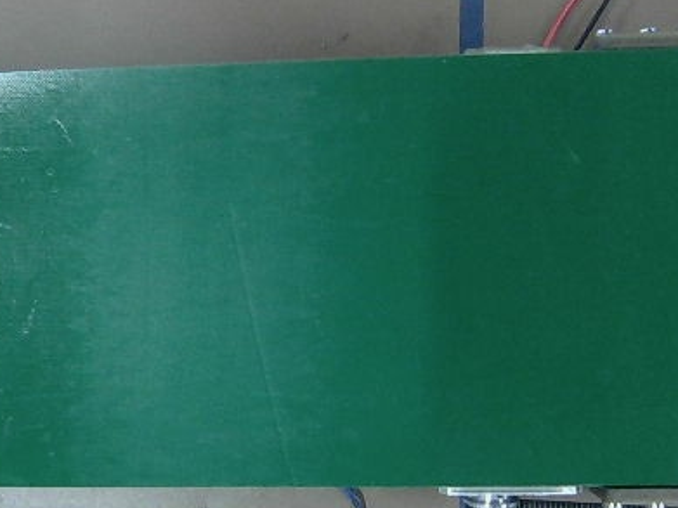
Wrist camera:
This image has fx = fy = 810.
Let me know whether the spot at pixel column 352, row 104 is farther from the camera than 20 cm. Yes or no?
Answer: Yes
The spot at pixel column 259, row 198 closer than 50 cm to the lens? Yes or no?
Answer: Yes
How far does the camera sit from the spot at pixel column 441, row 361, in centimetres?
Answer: Around 28.6 cm
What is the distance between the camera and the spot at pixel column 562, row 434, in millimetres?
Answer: Around 283 mm
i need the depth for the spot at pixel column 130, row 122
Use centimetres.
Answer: Around 29.0 cm
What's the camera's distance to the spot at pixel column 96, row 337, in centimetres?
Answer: Around 28.7 cm
